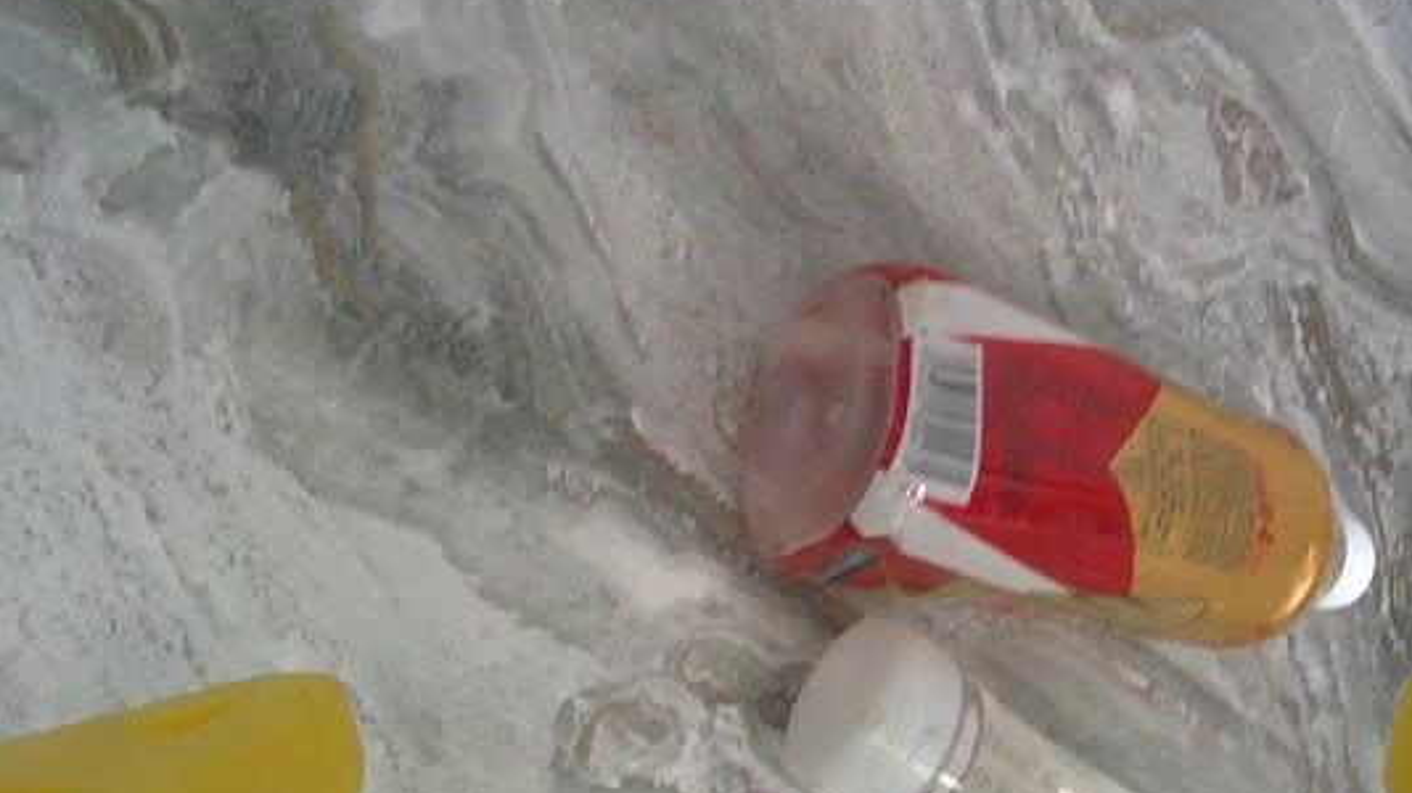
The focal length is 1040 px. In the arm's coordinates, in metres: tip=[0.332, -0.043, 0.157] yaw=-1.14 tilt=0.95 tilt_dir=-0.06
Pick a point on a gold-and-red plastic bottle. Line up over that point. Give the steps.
Gold-and-red plastic bottle: at (940, 442)
Spot straight below the gripper: (480, 726)
Offset right in the picture: about 0.063 m
Offset up in the picture: about 0.053 m
Picture right, in the arm's axes = (cos(yaw), sin(yaw)) = (cos(-1.14), sin(-1.14)) = (0.418, -0.909)
Picture up, in the arm's axes = (-sin(yaw), cos(yaw)) = (0.909, 0.418)
Move = offset right * picture right + offset up * picture up = 0.063 * (0.418, -0.909) + 0.053 * (0.909, 0.418) = (0.075, -0.035) m
Goal = tip + move = (0.332, -0.043) + (0.075, -0.035) = (0.407, -0.078) m
Length of the move = sqrt(0.075^2 + (-0.035)^2) = 0.083 m
Lined up before the move (within 0.02 m)? 0.083 >= 0.02, so no
